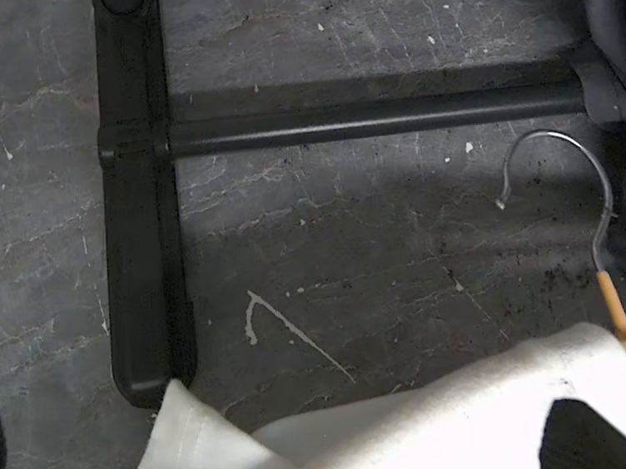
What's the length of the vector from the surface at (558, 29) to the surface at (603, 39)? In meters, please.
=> 0.072 meters.
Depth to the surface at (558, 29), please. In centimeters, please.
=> 36.6 centimeters.
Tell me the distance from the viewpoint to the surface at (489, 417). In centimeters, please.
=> 19.2 centimeters.
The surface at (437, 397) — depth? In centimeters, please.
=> 19.1 centimeters.
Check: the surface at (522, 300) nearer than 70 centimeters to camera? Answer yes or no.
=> Yes.
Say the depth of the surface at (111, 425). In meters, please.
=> 0.285 meters.
